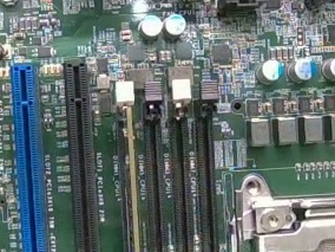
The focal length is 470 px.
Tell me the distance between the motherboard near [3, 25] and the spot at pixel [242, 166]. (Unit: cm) About 11.1 centimetres.
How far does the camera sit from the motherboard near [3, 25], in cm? About 18.1 centimetres.
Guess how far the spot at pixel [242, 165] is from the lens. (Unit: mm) About 191 millimetres.
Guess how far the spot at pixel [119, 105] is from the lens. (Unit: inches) About 6.9 inches.
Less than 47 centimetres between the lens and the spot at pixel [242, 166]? Yes.
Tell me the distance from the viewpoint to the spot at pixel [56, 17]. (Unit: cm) About 18.3 centimetres.
